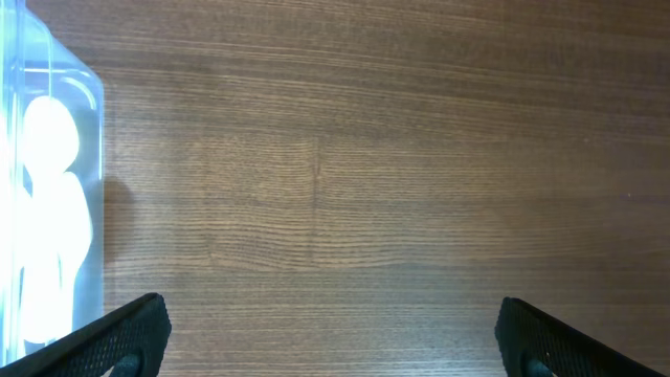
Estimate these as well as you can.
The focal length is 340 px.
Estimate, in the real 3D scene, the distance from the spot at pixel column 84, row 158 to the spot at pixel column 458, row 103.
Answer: Approx. 28.5 cm
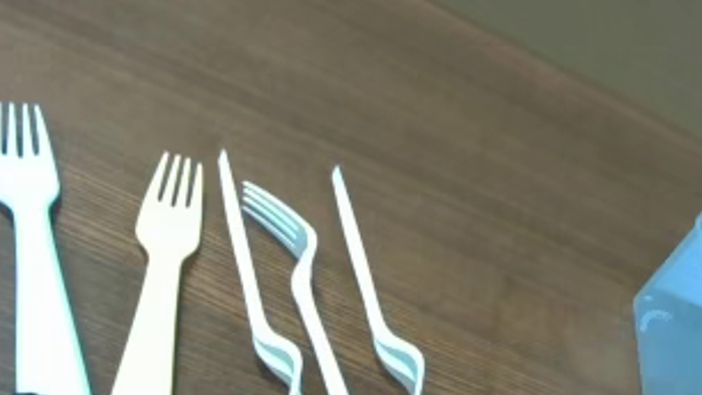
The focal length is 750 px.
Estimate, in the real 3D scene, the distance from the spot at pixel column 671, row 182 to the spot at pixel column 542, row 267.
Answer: Approx. 20.1 cm
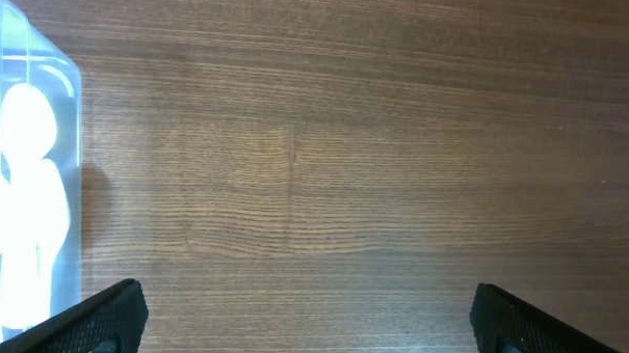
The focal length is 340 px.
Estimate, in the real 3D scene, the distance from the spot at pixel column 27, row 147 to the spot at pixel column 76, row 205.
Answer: Approx. 4.7 cm
